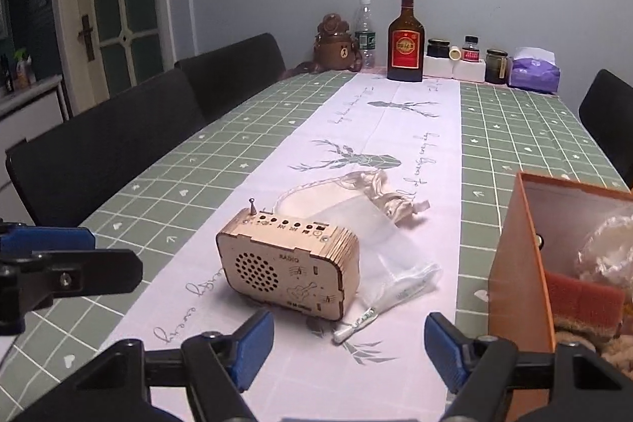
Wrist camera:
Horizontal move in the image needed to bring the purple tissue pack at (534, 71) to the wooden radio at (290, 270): left.
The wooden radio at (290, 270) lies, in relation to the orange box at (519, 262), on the left side of it in the image.
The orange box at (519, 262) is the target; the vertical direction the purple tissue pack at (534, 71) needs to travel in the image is down.
